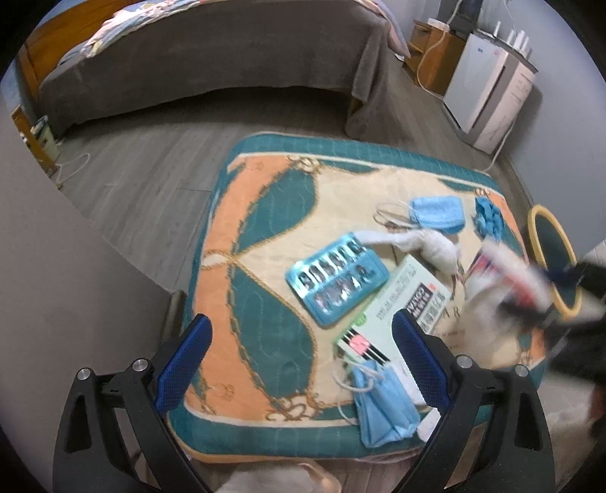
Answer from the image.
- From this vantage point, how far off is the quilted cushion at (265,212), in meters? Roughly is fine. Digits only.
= 0.27
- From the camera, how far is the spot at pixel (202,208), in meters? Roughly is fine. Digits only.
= 0.55
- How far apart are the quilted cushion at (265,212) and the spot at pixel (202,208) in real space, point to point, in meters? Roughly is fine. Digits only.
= 0.35
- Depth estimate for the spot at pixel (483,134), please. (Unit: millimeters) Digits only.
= 771
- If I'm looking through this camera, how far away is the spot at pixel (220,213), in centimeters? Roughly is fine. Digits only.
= 27
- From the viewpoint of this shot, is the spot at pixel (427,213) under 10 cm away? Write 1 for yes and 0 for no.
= 0
